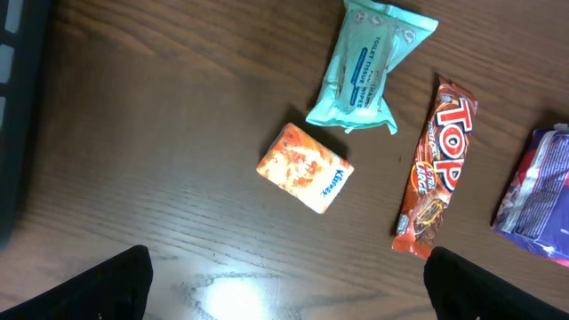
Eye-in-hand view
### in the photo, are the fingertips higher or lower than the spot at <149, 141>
lower

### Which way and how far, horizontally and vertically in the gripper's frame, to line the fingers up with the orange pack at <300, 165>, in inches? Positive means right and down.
0.5, 1.8

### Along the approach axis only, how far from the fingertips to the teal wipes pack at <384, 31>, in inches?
7.6

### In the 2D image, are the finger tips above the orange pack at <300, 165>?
no

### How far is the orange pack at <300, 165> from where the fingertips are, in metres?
0.164

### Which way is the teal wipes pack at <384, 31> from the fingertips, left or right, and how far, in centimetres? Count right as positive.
8.2

